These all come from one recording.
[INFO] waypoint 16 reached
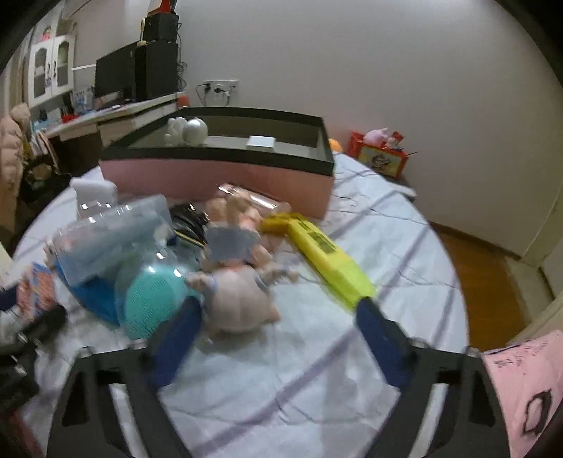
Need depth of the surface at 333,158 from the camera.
180 millimetres
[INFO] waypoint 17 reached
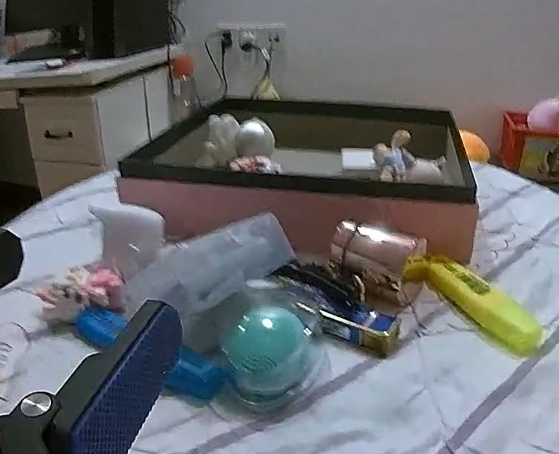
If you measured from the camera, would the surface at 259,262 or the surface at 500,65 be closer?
the surface at 259,262
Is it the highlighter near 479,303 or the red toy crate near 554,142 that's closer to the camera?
the highlighter
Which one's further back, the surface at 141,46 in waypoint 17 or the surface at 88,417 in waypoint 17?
the surface at 141,46 in waypoint 17
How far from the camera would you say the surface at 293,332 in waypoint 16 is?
121 millimetres
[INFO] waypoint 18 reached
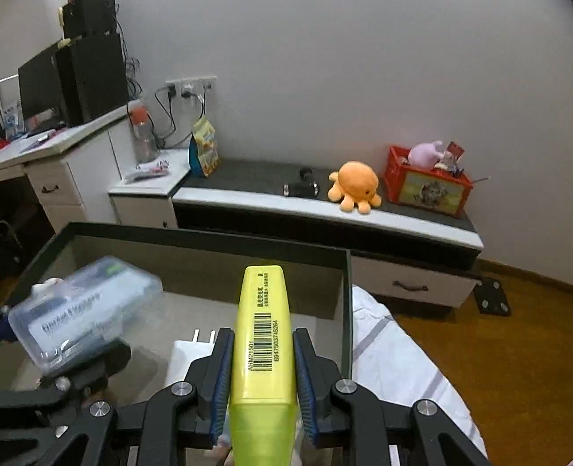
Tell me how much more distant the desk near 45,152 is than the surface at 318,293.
416 millimetres
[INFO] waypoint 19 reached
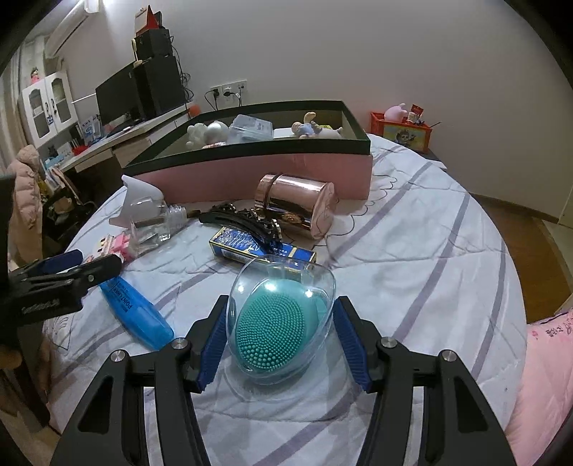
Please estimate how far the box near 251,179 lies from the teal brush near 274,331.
146 millimetres
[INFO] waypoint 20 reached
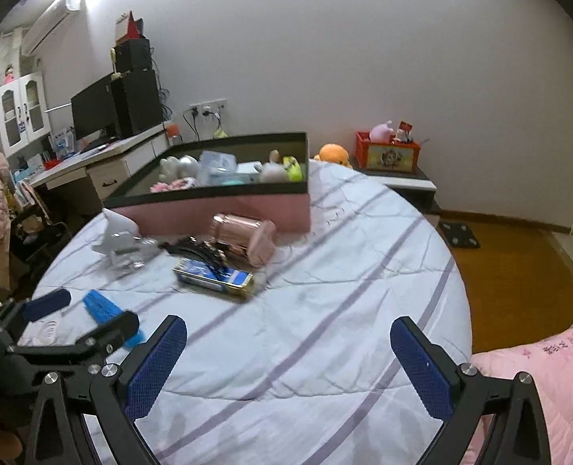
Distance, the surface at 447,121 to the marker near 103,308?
1643 millimetres
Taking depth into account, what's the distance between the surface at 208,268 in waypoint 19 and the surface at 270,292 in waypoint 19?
70 millimetres
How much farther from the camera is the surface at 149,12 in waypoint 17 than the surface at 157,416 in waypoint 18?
1252 millimetres
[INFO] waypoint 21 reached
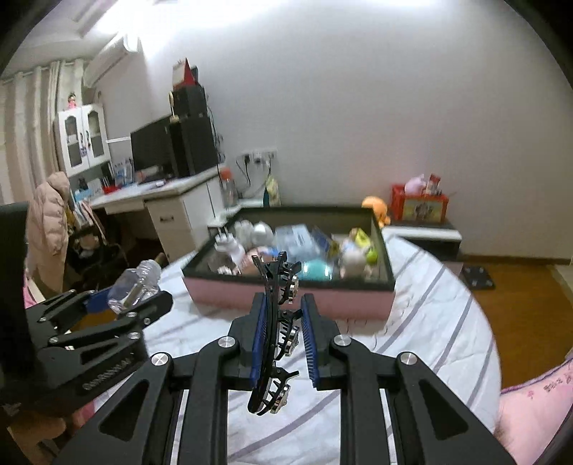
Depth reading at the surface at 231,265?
334 millimetres
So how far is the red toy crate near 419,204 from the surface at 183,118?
1388 millimetres
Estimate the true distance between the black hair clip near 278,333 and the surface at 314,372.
37 millimetres
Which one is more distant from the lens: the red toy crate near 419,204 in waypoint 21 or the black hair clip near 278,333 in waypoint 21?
the red toy crate
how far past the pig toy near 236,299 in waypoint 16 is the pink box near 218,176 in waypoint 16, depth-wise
86 millimetres
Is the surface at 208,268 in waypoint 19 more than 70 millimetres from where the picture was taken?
yes
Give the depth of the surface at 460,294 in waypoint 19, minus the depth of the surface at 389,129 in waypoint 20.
-965 millimetres
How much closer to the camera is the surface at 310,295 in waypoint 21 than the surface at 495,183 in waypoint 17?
306 millimetres
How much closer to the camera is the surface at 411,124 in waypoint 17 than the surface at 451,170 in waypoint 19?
652 millimetres
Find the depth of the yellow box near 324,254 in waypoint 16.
153 millimetres
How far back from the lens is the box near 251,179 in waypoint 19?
197 millimetres
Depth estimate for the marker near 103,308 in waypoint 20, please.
168 millimetres
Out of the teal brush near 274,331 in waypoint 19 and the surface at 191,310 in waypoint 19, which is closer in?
the teal brush near 274,331 in waypoint 19
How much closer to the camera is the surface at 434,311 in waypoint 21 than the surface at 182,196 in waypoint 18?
703 millimetres
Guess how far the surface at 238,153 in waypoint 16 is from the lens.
174 millimetres
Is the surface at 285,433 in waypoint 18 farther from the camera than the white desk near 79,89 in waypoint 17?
no
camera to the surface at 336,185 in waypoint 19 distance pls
188 millimetres
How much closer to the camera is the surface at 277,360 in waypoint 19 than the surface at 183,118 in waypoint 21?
912 millimetres
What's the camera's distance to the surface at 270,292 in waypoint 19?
105 millimetres
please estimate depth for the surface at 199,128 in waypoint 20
1305 millimetres
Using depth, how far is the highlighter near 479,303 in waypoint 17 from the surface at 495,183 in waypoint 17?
219 millimetres
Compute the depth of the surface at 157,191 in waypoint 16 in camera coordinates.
208 millimetres
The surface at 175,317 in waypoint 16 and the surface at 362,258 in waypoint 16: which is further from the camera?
the surface at 362,258 in waypoint 16
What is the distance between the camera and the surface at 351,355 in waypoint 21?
69 millimetres
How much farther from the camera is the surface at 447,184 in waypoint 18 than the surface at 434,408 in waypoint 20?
810 millimetres
